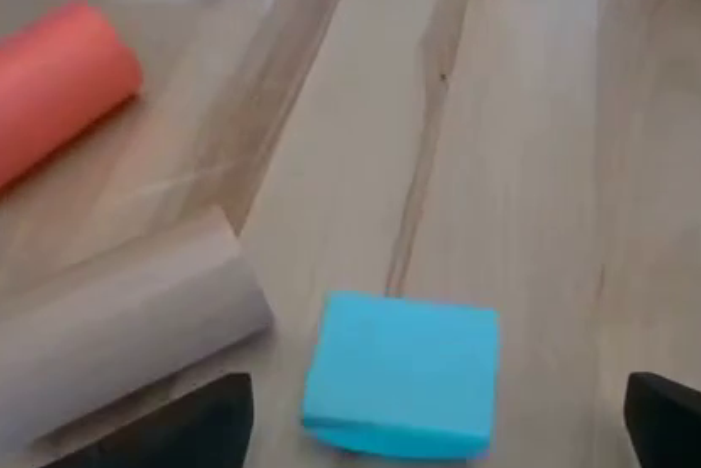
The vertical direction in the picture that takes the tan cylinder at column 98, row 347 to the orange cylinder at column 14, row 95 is up.
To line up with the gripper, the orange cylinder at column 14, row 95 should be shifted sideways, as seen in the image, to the right.
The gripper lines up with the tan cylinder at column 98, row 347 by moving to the left.
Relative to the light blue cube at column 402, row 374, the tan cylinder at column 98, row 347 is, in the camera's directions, 2.3in to the left, 0.2in up and 0.0in back.
